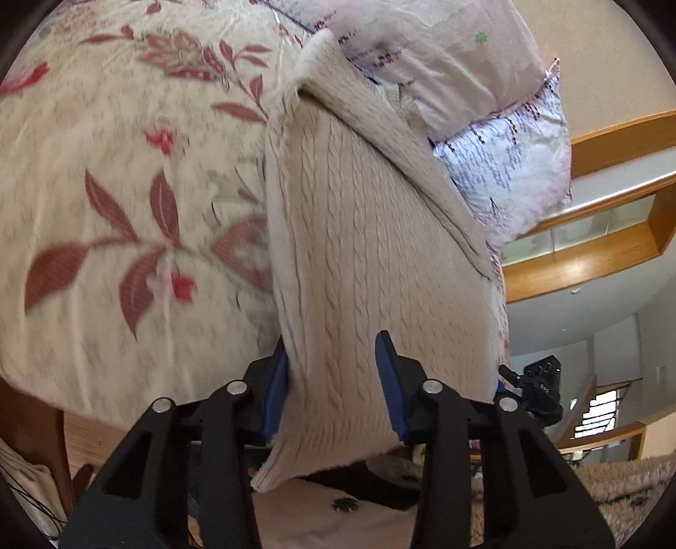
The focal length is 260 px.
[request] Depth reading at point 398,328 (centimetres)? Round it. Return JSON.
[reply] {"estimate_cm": 18}
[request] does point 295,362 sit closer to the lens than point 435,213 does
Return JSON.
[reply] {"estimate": true}
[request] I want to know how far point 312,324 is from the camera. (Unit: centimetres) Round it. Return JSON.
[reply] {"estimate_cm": 12}
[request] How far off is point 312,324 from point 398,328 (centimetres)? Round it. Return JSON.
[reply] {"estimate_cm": 9}
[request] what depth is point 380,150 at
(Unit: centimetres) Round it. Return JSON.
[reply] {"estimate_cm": 24}
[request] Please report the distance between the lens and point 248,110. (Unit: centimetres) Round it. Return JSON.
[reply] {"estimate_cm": 14}
